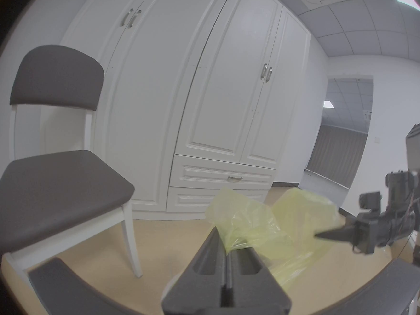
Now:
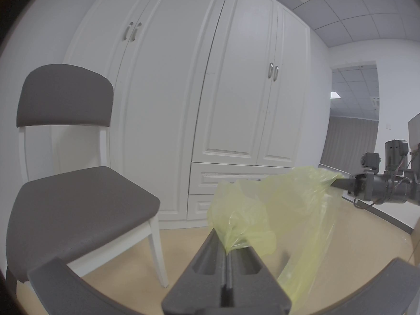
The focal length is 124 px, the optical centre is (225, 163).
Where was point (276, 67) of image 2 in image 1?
[270, 69]
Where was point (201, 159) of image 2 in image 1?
[184, 152]
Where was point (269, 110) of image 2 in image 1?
[258, 110]
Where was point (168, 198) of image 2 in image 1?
[147, 188]
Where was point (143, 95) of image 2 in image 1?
[132, 83]
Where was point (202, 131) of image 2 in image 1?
[188, 123]
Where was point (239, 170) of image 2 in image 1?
[222, 167]
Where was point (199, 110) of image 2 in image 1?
[187, 103]
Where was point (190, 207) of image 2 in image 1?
[170, 199]
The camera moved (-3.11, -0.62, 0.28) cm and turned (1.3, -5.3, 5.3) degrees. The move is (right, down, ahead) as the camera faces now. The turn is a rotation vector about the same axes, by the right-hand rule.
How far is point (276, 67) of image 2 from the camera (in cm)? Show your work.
In image 1: (270, 69)
Lens distortion: too large to triangulate
Depth by eye ≈ 62.7 cm
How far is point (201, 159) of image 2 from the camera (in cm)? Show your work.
In image 1: (184, 152)
Lens distortion: small
Corrected for the turn = (184, 152) rotated by (-1.3, 5.3, -5.3) degrees = (196, 158)
Parallax in x = 196 - 201 = -5 px, too small to triangulate
Depth by eye ≈ 62.6 cm
